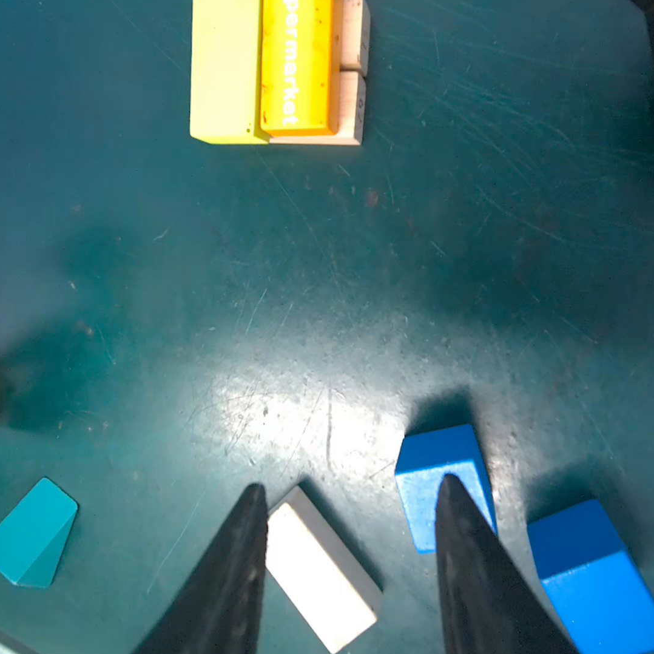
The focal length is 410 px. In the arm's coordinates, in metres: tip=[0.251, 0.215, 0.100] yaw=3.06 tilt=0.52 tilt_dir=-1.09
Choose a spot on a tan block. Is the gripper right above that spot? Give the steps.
Tan block: pixel (350, 100)
Spot straight below the gripper: (394, 384)
Gap right in the image ≈ -0.015 m
Gap up in the image ≈ 0.112 m
Image right, in the arm's axes = (cos(yaw), sin(yaw)) = (cos(3.06), sin(3.06)) = (-0.997, 0.082)
Image up, in the arm's axes = (-sin(yaw), cos(yaw)) = (-0.082, -0.997)
Move = gap right × image right + gap up × image up = -0.015 × (-0.997, 0.082) + 0.112 × (-0.082, -0.997) = (0.006, -0.113) m
New position = tip + move = (0.251, 0.215) + (0.006, -0.113) = (0.257, 0.102) m
Length of the move = √(0.006² + (-0.113)²) = 0.113 m
Lined up (within 0.02 m)? 0.113 ≥ 0.02, so no
